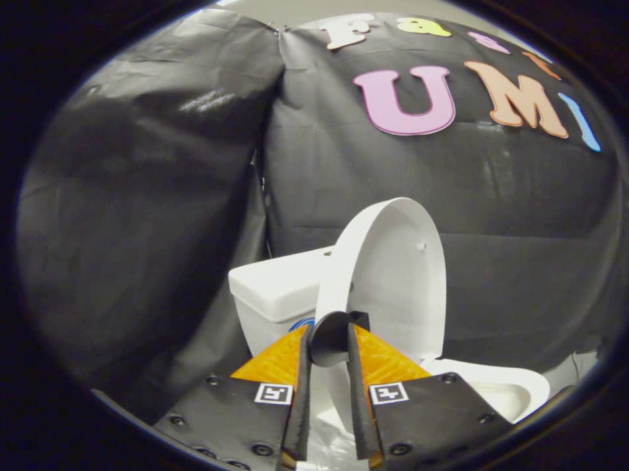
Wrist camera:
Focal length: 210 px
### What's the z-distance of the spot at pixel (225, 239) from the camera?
That's 538 millimetres.

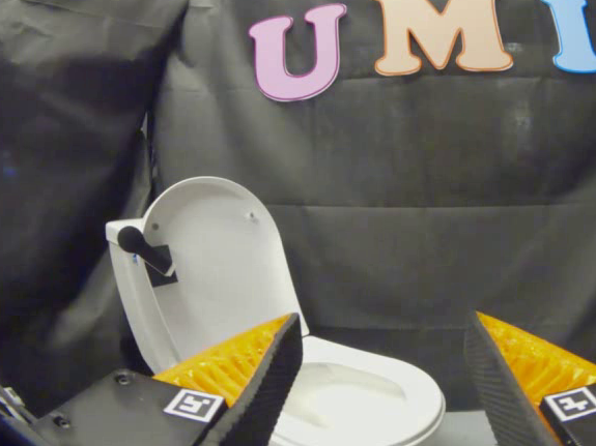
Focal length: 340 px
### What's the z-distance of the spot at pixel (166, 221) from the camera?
That's 535 millimetres.

